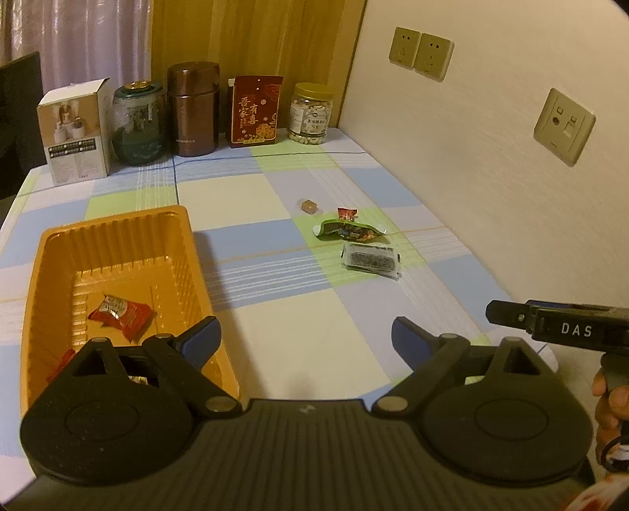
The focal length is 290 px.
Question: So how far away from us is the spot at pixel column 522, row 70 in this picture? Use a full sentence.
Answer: Looking through the camera, the spot at pixel column 522, row 70 is about 11.8 inches away.

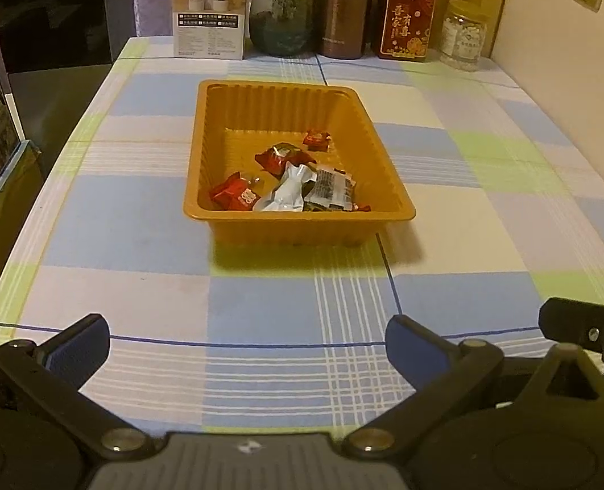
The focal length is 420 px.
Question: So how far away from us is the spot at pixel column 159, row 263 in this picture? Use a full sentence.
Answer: Looking through the camera, the spot at pixel column 159, row 263 is about 15.4 inches away.

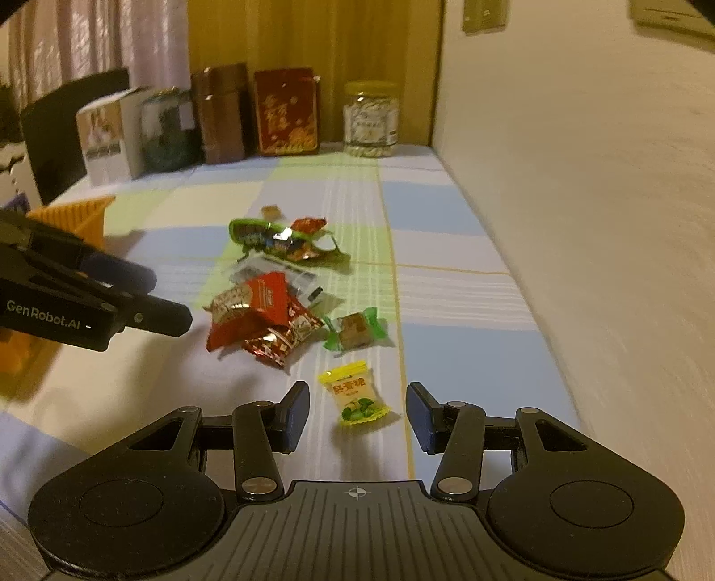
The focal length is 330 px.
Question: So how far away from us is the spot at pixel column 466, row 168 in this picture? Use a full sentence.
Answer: Looking through the camera, the spot at pixel column 466, row 168 is about 17.4 inches away.

